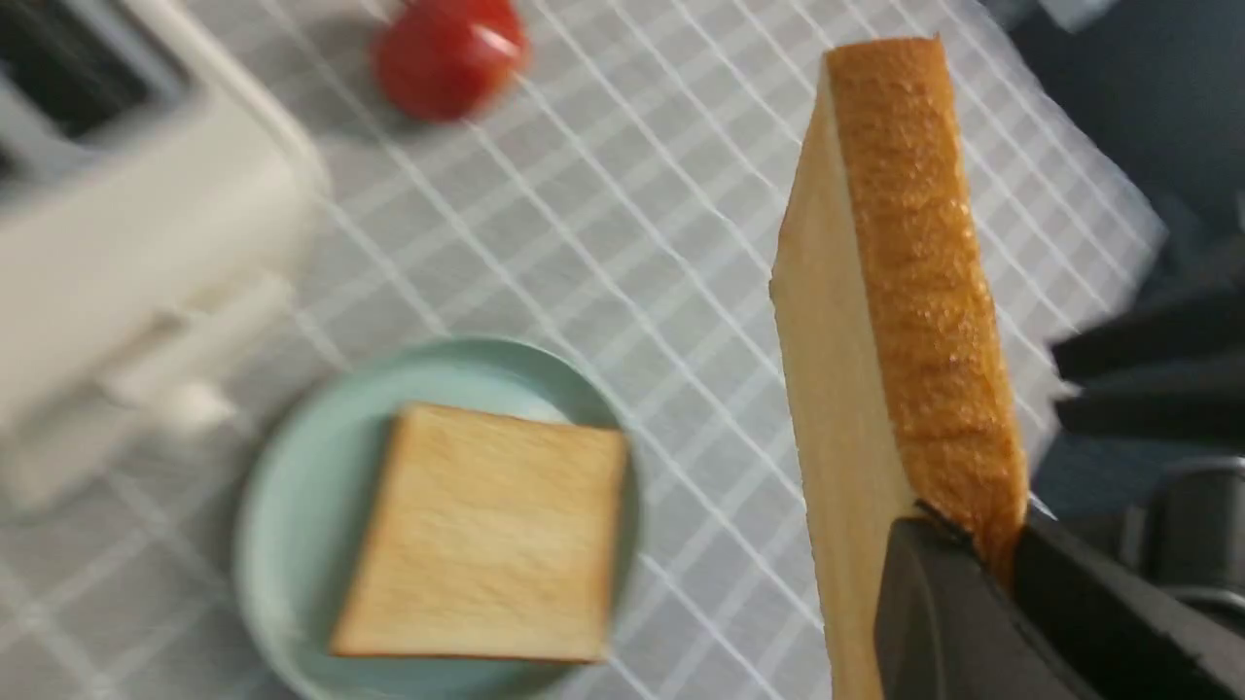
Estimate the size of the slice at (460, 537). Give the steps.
Physical span ≈ 11.3 cm
Opposite edges: (370, 528), (612, 553)
Apparent span = √((612 − 370)² + (553 − 528)²) = 243 px
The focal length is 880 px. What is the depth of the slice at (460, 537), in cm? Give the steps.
Distance from the camera = focal length × physical span ÷ apparent span = 880 × 11.3 ÷ 243 = 40.9 cm
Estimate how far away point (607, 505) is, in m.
0.430
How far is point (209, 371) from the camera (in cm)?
27.9
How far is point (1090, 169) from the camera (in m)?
0.767
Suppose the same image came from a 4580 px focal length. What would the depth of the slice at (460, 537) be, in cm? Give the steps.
Distance from the camera = focal length × physical span ÷ apparent span = 4580 × 11.3 ÷ 243 = 213.0 cm
